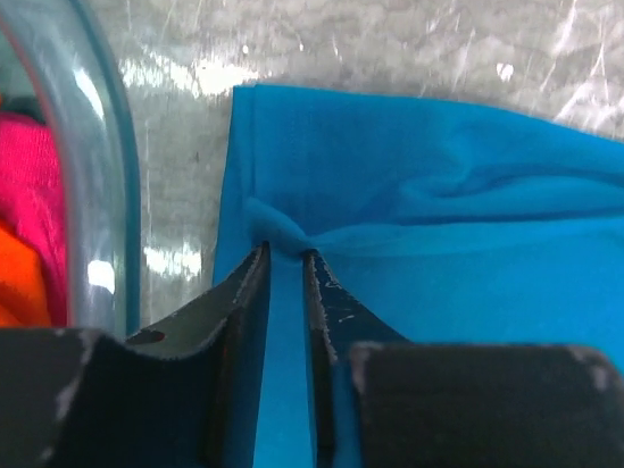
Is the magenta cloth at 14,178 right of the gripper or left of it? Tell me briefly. Left, I think.
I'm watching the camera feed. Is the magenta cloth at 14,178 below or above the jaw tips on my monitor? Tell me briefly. In the image, the magenta cloth at 14,178 is above the jaw tips.
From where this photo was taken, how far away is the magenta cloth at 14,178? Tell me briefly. About 14 cm from the camera.
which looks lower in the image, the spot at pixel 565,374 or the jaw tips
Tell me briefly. The spot at pixel 565,374 is lower in the image.
